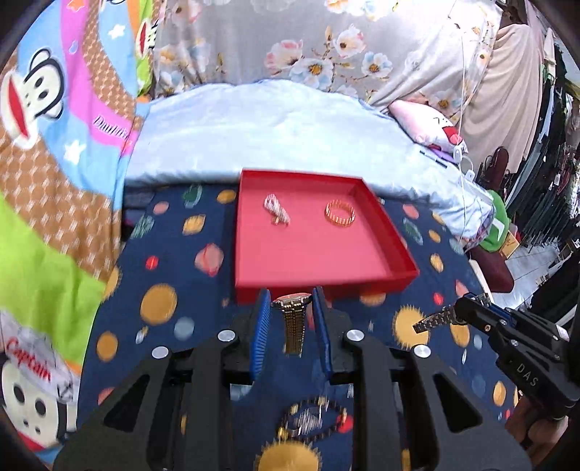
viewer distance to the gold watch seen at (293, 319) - 116 millimeters
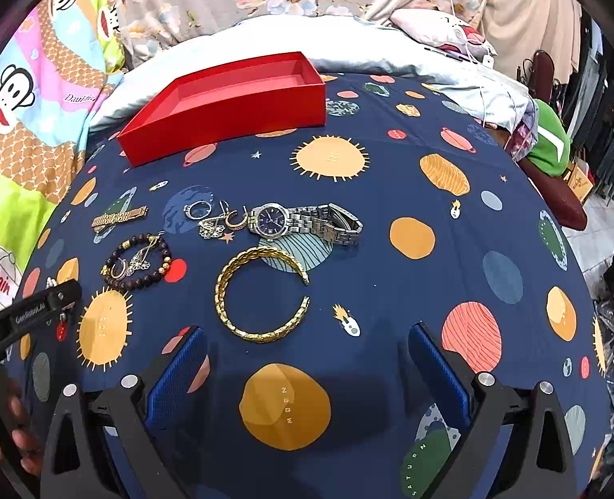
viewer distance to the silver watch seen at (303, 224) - 169 millimeters
